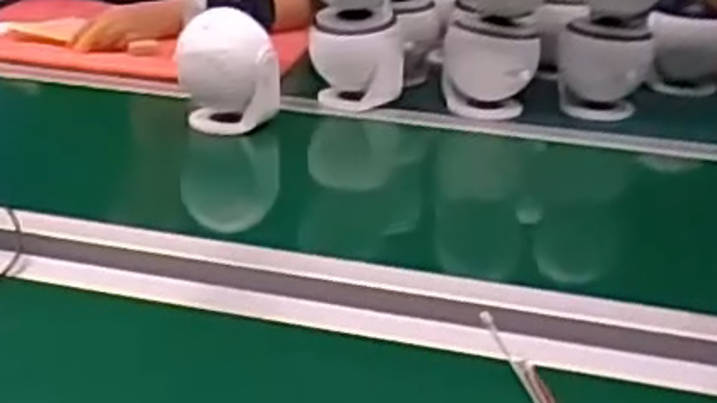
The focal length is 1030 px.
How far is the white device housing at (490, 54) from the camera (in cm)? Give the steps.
Endpoints: (476, 12), (476, 119)
Real size ≈ 13.8 cm
Size in pixels = 119 − 12 = 107 px
Depth = focal length × real size ÷ size in pixels = 1030 × 13.8 ÷ 107 = 132.8 cm
